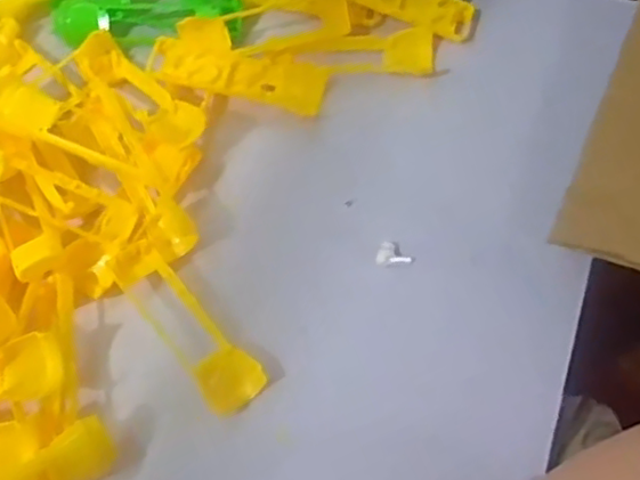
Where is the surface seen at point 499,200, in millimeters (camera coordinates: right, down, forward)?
(154, -34, 606)

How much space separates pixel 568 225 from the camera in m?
0.574

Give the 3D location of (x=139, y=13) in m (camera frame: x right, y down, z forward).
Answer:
(-0.183, -0.230, 0.710)

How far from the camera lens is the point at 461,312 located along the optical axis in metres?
0.578

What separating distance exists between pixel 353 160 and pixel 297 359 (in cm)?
18.9

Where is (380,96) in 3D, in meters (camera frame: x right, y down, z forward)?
(0.057, -0.136, 0.662)

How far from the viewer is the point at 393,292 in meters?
0.589

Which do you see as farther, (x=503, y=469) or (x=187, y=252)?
(x=187, y=252)

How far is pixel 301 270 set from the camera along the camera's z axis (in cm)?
60.2

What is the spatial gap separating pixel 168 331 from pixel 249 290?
3.01 inches

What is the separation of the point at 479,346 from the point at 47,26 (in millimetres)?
530

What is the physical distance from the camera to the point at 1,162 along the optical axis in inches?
23.38

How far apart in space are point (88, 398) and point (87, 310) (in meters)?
0.078

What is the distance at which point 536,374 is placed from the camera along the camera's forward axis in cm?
55.0

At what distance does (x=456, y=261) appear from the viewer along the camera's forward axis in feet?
1.951

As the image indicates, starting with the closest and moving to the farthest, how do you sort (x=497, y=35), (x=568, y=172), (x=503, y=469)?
(x=503, y=469)
(x=568, y=172)
(x=497, y=35)

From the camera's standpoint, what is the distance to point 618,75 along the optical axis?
23.75 inches

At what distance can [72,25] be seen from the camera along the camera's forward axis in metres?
0.704

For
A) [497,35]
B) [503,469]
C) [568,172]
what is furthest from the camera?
[497,35]

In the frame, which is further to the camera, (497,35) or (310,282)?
(497,35)

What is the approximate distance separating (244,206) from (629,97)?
34.2 centimetres

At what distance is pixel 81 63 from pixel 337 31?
0.250 meters
